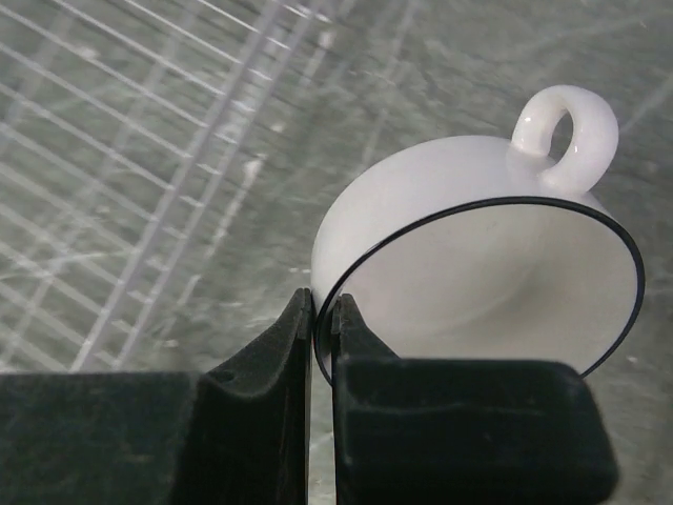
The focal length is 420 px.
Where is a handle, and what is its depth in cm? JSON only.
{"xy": [583, 165], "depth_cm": 11.7}
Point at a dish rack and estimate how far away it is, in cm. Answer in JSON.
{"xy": [143, 105], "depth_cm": 35.0}
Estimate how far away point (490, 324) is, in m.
0.17
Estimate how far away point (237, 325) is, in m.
0.34
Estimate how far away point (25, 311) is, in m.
0.36
